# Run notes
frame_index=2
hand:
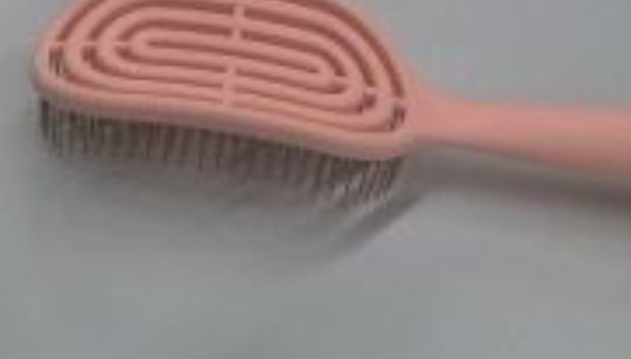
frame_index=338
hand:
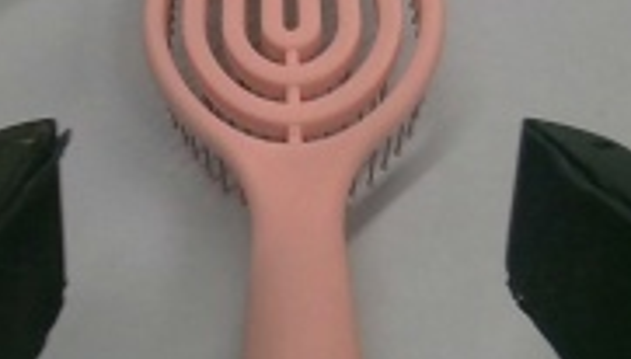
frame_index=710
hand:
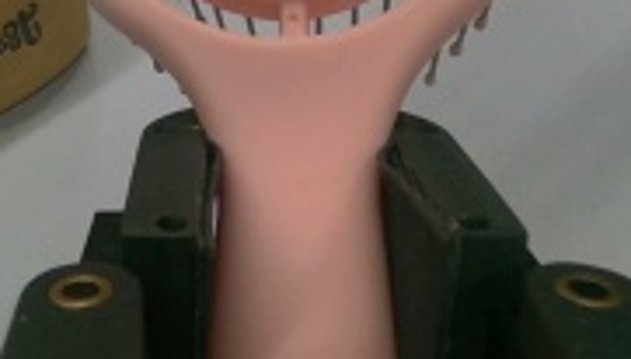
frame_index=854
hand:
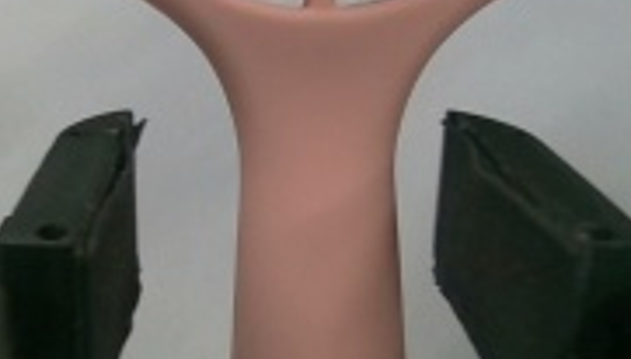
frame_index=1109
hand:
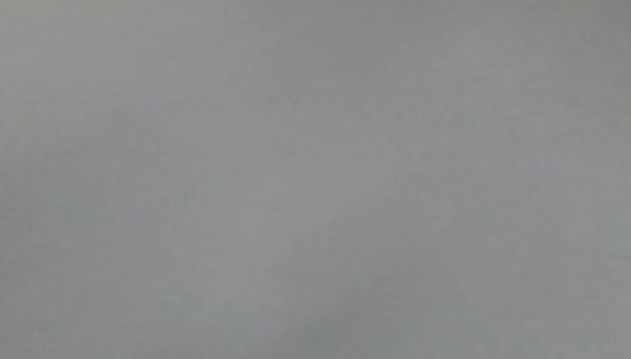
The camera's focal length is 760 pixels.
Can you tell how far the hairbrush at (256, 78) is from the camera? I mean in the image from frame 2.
Roughly 8.7 in.
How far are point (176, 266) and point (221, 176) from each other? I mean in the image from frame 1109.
Looks like 1.1 in.
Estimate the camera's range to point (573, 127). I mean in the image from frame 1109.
Its depth is about 8.2 in.
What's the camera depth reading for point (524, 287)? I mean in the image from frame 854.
Depth: 3.3 in.
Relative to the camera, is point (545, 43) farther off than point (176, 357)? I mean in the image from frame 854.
Yes.
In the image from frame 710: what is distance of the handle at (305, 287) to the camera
3.1 in.
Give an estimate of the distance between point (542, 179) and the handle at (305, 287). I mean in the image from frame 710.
Approximately 6.7 in.
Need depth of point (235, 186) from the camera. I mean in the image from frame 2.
The depth is 9.1 in.
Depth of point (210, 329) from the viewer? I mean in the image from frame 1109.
It's roughly 5.9 in from the lens.
